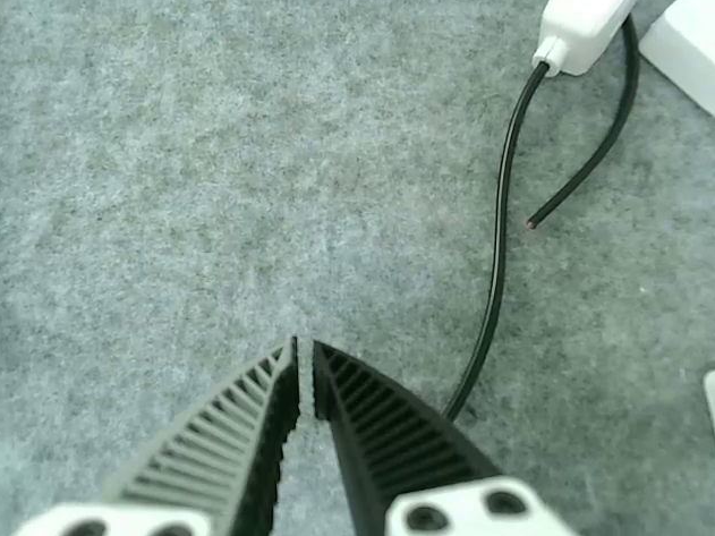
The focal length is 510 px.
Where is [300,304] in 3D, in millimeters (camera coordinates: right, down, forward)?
(-18, 11, 160)

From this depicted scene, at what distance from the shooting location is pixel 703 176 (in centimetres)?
16.3

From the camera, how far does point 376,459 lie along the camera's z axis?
3.39 inches

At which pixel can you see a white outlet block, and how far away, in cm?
(581,27), 14.9 cm

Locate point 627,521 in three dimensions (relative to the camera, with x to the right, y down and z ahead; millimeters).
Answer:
(75, 70, 146)

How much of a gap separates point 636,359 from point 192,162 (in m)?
0.15

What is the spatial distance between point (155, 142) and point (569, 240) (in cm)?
13.8

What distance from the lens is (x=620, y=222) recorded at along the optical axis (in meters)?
0.16

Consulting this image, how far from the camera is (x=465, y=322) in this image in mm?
158

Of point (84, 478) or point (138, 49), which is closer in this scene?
point (84, 478)

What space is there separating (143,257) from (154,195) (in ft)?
0.07

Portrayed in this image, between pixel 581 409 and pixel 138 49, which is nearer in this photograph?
pixel 581 409

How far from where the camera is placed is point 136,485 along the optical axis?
7.8 cm

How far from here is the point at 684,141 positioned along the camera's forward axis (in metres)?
0.17

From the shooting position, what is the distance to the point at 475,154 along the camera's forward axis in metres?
0.17

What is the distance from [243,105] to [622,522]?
0.558 feet

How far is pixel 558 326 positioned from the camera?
6.16 inches
